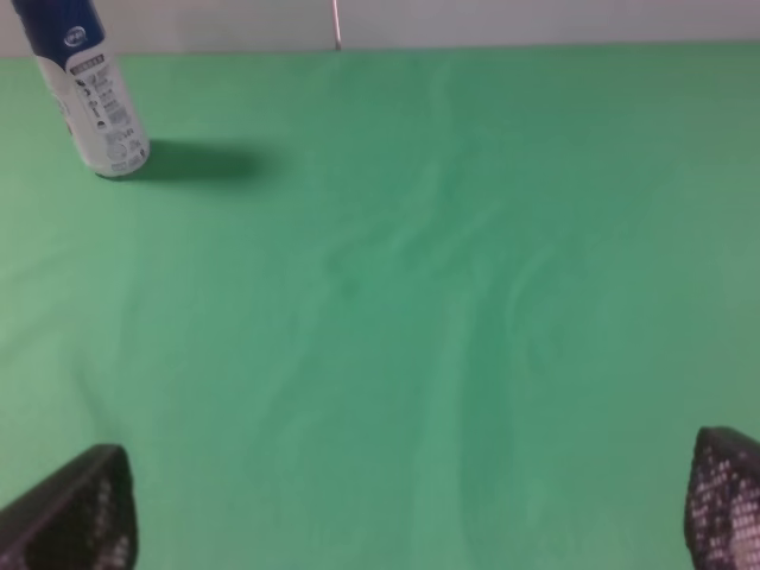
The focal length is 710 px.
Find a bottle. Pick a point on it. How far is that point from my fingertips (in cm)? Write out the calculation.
Where the fingertips would meet: at (406, 473), depth ≈ 12.0 cm
Bottle: at (89, 96), depth ≈ 49.0 cm
Ahead = object depth - fingertip depth = 49.0 - 12.0 = 37.0 cm
Right of the fingertips ≈ -20.0 cm
Down from the fingertips ≈ -16.1 cm
Straight-line distance = √(ahead² + right² + down²) = √(37.0² + (-20.0)² + (-16.1)²) = 45.0 cm
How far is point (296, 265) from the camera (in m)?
0.481
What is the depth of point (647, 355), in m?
0.421
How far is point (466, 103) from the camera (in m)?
0.594
